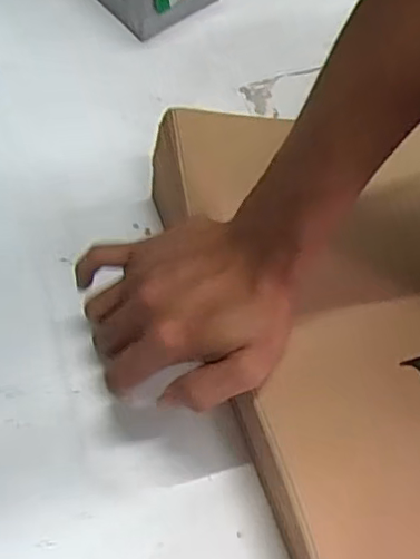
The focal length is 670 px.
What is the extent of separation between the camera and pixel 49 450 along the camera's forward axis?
0.426m

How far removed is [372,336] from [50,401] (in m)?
0.214

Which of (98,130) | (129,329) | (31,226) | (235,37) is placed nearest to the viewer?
(129,329)

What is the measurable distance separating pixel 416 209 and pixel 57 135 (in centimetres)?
28.6

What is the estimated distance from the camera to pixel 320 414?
42.3 centimetres

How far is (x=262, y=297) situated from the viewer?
1.225 feet

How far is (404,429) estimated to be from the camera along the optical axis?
42.2 cm

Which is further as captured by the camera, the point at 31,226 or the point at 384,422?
the point at 31,226

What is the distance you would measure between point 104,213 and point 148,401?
15.0 cm

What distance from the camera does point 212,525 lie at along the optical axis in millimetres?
420

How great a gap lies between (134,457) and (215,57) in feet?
1.172

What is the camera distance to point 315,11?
24.93 inches

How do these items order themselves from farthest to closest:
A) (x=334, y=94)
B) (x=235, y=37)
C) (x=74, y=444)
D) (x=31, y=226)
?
(x=235, y=37) > (x=31, y=226) > (x=74, y=444) > (x=334, y=94)

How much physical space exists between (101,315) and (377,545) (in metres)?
0.203

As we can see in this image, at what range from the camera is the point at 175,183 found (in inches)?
18.42

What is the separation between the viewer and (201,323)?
0.371 m

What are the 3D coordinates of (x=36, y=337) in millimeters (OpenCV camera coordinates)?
(-119, 40, 461)

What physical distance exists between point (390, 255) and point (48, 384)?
0.807 feet

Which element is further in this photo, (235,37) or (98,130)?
(235,37)

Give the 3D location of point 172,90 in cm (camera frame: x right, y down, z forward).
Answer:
(-3.3, -16.5, 57.3)

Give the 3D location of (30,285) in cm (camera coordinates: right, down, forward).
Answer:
(-12.8, 0.4, 47.8)

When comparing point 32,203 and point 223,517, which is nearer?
point 223,517
